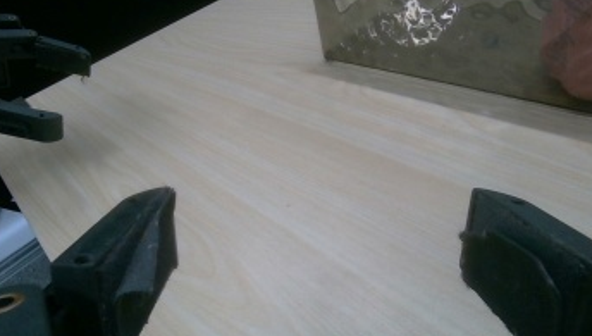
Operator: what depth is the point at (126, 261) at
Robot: 7.0 cm
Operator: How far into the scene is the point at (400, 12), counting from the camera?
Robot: 27.6 cm
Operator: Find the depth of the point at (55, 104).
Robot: 41.7 cm
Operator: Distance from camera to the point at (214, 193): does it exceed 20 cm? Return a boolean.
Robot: true
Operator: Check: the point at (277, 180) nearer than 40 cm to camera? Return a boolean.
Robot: true
